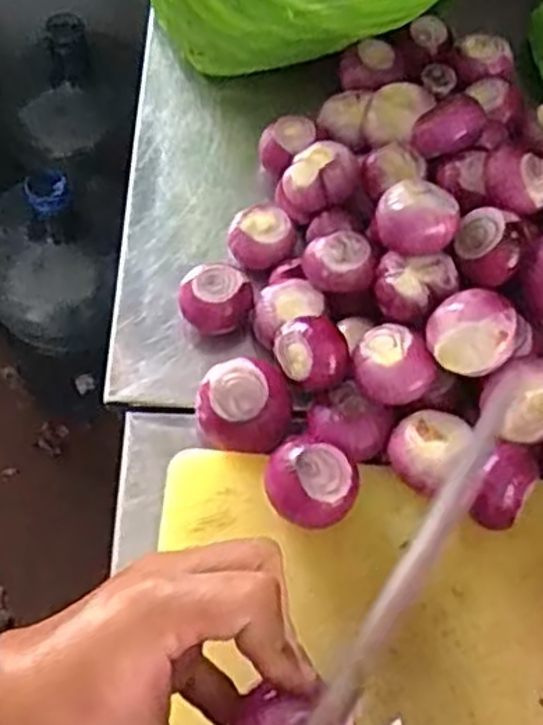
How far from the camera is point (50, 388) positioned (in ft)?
4.36

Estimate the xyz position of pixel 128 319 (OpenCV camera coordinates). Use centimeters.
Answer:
(-10.3, -3.2, 59.3)

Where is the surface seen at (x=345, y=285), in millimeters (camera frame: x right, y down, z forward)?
(48, -51, 552)

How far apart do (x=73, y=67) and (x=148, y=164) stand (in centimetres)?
63.5

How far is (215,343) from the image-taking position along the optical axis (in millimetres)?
587

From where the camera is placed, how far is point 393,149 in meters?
0.58

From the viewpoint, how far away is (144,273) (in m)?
0.60

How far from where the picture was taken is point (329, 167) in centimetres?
57.9

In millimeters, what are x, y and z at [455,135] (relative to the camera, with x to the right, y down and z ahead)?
(123, -153, 560)

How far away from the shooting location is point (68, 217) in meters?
1.07

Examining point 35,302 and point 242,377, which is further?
point 35,302

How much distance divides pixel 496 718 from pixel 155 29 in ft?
1.85

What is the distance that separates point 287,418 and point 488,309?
0.15 m

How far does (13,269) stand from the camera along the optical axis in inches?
42.76

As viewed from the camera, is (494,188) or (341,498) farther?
(494,188)

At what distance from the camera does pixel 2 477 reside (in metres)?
1.33

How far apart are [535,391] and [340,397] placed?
0.12 meters

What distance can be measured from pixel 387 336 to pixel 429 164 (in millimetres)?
139

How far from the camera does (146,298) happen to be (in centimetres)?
59.8

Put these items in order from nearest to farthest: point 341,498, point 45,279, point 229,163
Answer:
point 341,498
point 229,163
point 45,279

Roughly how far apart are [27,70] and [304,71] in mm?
658

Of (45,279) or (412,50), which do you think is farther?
(45,279)

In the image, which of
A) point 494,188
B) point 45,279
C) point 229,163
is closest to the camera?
point 494,188
